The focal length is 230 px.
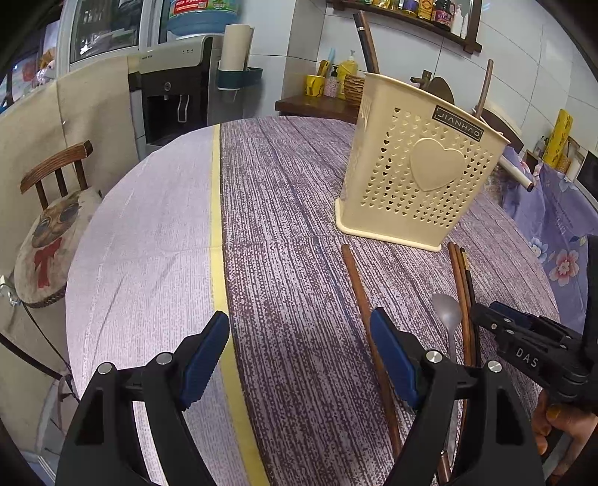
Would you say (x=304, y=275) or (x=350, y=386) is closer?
(x=350, y=386)

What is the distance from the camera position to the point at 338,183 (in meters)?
0.293

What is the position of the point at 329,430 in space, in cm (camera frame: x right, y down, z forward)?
(1.8, 10.8, 10.6)

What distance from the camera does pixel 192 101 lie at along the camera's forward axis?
0.557 metres

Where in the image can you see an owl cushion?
(49, 239)

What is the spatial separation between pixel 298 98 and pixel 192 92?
1.405ft

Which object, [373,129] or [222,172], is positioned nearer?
[373,129]

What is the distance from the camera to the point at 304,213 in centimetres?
24.1

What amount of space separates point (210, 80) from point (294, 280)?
0.707 m

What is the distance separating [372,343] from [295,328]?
0.186 ft

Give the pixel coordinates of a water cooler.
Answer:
[176, 90]

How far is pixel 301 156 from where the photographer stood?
336 millimetres

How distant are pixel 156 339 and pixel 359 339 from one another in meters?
0.144

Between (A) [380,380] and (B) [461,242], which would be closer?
(A) [380,380]

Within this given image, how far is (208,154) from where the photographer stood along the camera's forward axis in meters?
0.301

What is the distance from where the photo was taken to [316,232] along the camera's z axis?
223 mm

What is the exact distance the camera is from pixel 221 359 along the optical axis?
129 millimetres

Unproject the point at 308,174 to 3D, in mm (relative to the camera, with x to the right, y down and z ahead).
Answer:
(12, -104, 301)

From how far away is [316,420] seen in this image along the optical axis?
4.36 inches
